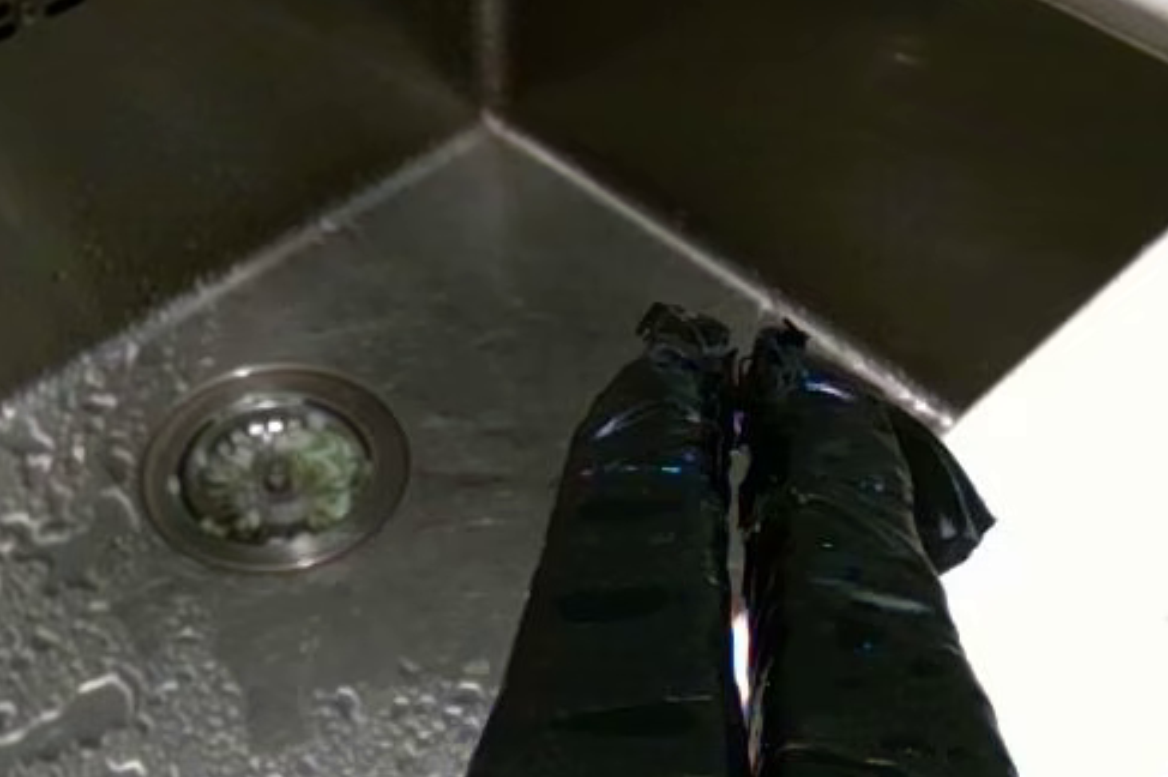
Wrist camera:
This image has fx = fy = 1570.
The estimated width of the drain is 11 cm.
